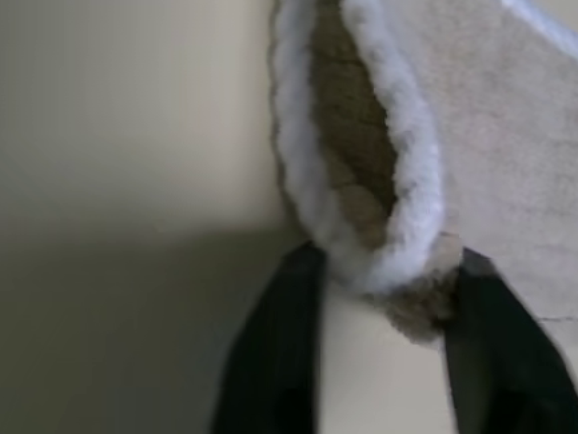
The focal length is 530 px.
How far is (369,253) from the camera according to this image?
0.361 ft

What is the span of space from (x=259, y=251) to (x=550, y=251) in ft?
0.34

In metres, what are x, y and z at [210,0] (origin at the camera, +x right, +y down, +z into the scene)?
(-0.019, -0.052, 0.125)

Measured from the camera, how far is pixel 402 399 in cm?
16.9

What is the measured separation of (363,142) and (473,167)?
0.164 ft

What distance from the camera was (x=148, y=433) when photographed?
0.12m

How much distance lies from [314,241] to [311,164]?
0.02 metres

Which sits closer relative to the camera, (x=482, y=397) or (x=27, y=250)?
(x=482, y=397)

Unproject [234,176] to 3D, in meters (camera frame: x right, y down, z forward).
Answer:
(-0.013, -0.010, 0.132)

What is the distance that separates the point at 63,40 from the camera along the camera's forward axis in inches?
4.26

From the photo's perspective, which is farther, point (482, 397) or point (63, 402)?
point (63, 402)

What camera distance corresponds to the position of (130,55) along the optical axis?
116mm

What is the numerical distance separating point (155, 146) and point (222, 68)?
0.03 m

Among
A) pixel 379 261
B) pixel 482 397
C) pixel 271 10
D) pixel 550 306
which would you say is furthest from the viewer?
pixel 550 306

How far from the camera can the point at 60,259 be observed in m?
0.11

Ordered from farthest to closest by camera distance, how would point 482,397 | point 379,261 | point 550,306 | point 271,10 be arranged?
1. point 550,306
2. point 271,10
3. point 379,261
4. point 482,397

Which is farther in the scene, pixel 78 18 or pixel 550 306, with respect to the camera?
pixel 550 306

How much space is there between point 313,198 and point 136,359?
5.3cm

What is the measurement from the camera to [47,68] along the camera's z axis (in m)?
0.11

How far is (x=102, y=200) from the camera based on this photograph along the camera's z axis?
11.4cm

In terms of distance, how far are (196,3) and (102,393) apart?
9.0 cm

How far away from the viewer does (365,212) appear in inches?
4.57

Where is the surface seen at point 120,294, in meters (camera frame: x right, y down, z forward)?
(-0.036, 0.017, 0.118)
